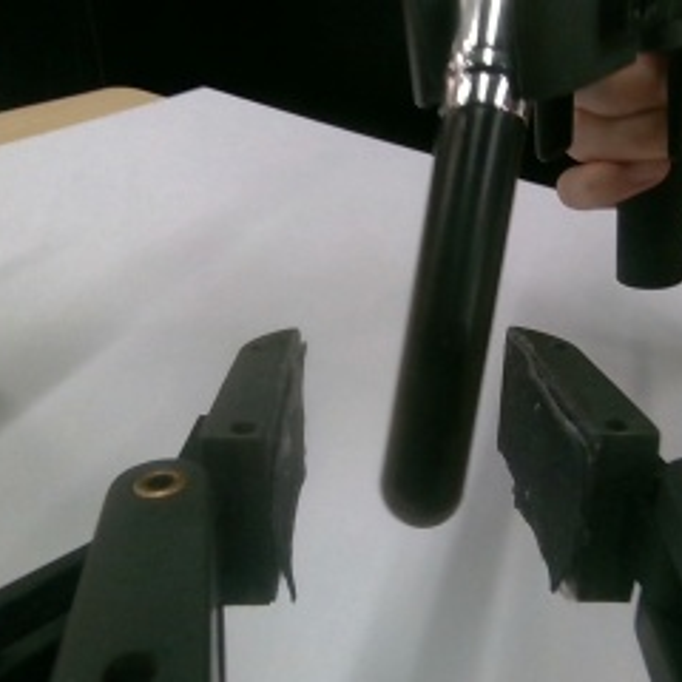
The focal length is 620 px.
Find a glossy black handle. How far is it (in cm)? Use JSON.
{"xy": [478, 146], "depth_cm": 10.8}
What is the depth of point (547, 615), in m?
0.196
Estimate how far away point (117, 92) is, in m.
0.609
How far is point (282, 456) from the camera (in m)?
0.080
